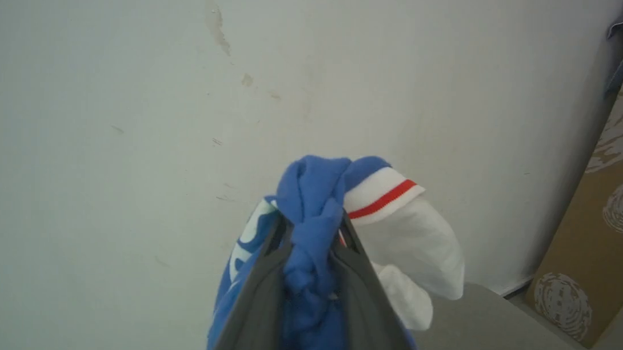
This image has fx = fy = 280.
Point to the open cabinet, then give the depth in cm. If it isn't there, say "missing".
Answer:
missing
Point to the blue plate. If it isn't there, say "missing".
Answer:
missing
